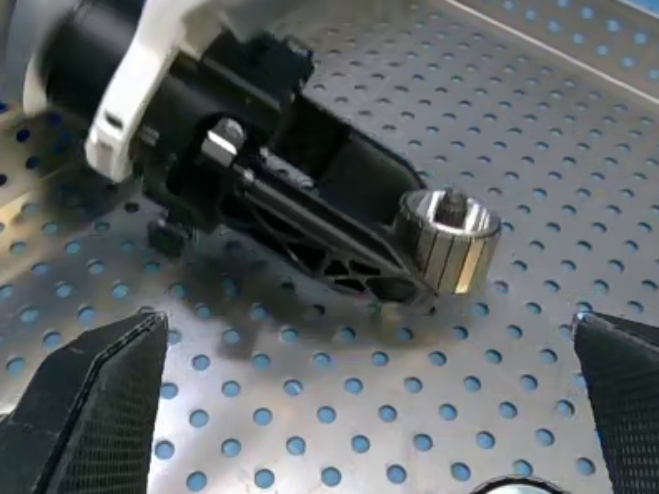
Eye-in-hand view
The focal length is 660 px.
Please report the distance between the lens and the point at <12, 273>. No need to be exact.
24 cm
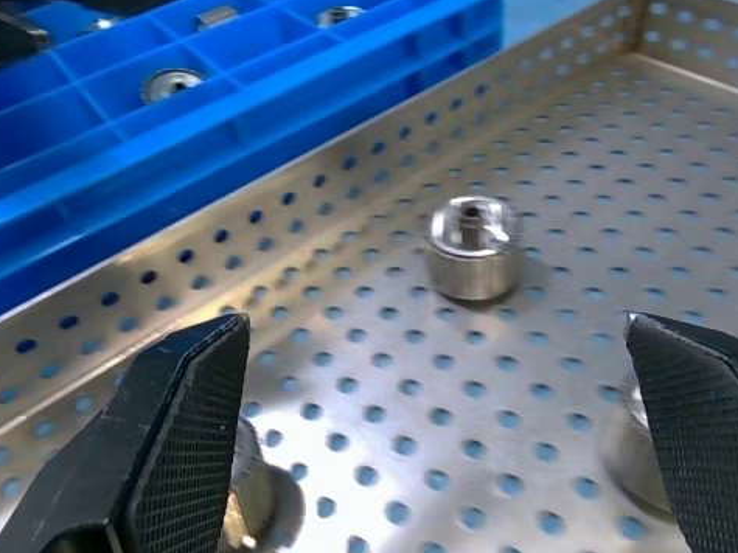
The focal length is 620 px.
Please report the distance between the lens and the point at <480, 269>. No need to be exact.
22 cm
